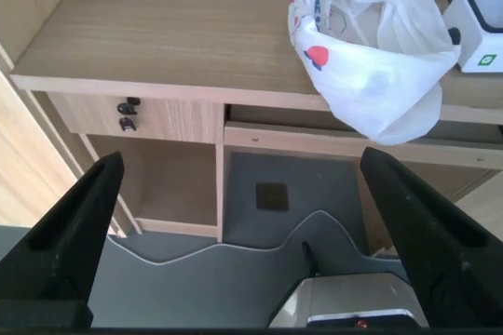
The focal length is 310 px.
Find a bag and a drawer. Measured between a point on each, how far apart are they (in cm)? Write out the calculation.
Bag: at (376, 50), depth ≈ 33.7 cm
Drawer: at (173, 120), depth ≈ 52.1 cm
Difference across the image ≈ 25.2 cm
Depth difference = 52.1 - 33.7 = 18.4 cm
Total distance = √(difference across the image² + depth difference²) = √(25.2² + 18.4²) = 31.2 cm
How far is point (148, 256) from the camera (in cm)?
102.6
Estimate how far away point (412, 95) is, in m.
0.369
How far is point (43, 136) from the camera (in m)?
0.574
